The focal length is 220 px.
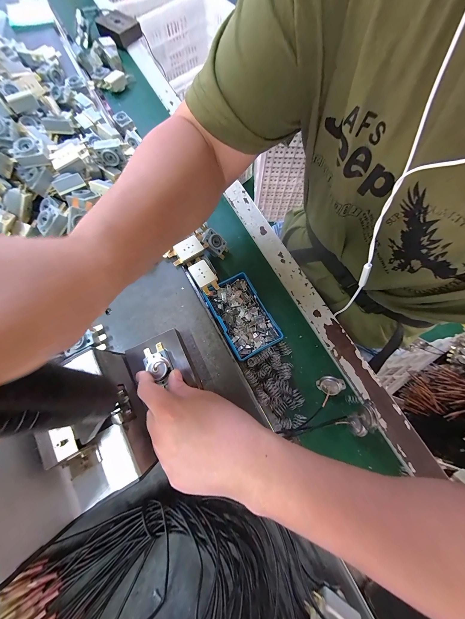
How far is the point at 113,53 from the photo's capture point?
489 mm

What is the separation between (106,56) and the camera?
1.627 ft

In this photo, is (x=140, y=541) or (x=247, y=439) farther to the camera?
(x=140, y=541)

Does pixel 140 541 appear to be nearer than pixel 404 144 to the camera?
No

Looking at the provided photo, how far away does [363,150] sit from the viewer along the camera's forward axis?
0.203m

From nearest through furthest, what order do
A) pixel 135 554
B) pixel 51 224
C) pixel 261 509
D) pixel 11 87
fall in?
pixel 261 509 → pixel 135 554 → pixel 51 224 → pixel 11 87

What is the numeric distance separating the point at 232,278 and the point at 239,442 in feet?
0.730

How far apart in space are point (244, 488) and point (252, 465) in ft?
0.063

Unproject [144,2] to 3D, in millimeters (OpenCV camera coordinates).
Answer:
(-329, -1147, 839)

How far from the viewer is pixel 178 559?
24.1 centimetres

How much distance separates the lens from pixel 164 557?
241mm

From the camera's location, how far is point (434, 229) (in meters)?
0.184

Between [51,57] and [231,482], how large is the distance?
74.7cm

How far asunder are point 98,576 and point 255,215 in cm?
49.3

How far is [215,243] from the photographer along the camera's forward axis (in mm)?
352

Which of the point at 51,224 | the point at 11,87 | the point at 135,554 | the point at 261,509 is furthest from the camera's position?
the point at 11,87

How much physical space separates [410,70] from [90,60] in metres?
0.653

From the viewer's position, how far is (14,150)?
295 mm

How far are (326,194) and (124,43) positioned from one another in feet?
2.125

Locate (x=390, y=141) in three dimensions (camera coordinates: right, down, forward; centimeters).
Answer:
(12.9, -13.7, 18.3)

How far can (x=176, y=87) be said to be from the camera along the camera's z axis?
71.6cm

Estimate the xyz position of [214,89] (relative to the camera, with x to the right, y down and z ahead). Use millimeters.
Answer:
(-15, -190, 194)

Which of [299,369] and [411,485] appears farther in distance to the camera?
[299,369]
